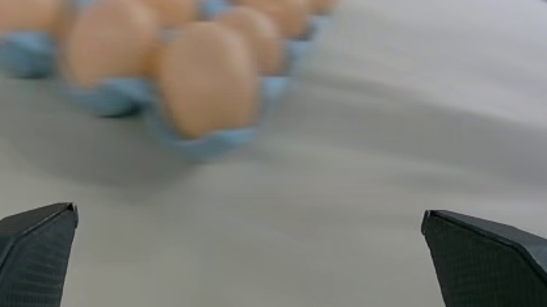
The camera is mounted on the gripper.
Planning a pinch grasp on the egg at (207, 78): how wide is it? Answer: The egg at (207, 78): about 3.8 centimeters.
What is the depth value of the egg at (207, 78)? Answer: 18.8 centimeters, roughly.
